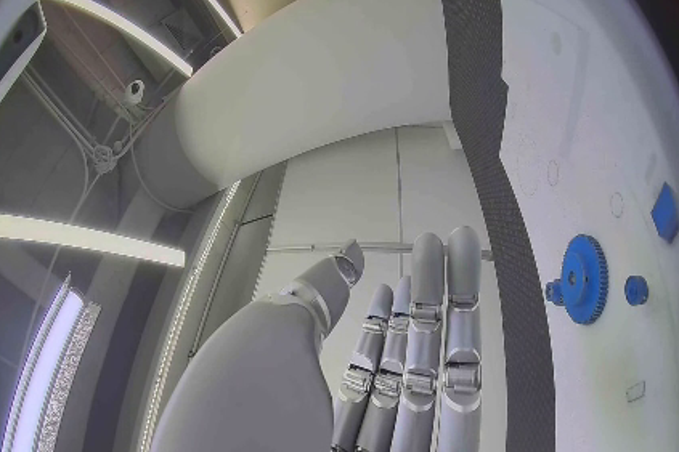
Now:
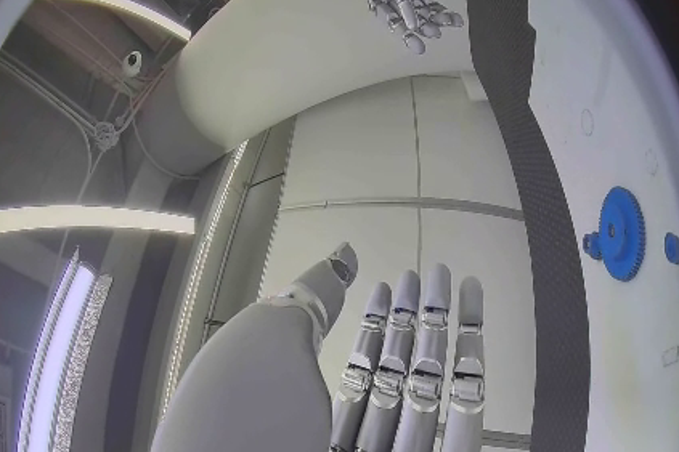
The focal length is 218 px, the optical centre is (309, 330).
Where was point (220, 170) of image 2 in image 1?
[213, 207]
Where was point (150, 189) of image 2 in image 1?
[142, 219]
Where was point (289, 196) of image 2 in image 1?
[277, 237]
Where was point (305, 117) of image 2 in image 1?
[296, 164]
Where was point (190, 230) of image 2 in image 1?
[179, 262]
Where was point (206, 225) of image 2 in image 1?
[195, 258]
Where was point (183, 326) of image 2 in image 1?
[168, 358]
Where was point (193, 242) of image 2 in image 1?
[182, 274]
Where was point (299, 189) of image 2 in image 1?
[287, 232]
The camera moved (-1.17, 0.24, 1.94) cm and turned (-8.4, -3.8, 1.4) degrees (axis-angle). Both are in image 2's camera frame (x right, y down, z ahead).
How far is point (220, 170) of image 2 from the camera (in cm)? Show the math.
In image 1: (213, 207)
Lens distortion: too large to triangulate
Estimated depth ~ 150.4 cm
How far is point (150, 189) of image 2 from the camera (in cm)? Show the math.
In image 1: (142, 219)
Lens distortion: too large to triangulate
Estimated depth ~ 139.8 cm
